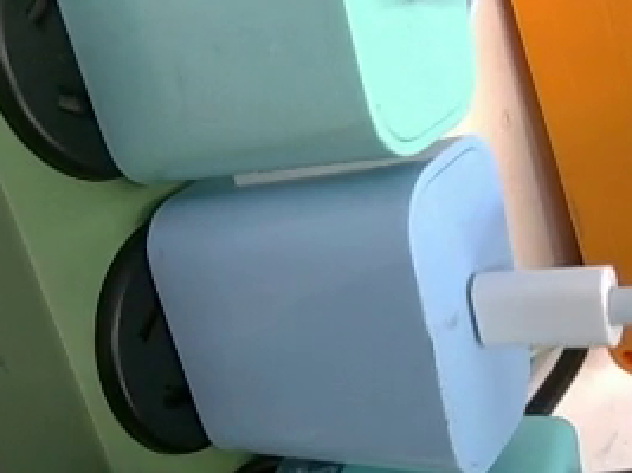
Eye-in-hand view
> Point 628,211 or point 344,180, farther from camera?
point 628,211
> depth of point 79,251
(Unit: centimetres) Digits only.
12.5
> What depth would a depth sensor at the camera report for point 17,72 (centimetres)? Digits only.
11.5
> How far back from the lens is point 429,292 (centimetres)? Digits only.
11.2
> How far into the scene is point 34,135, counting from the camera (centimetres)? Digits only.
11.8
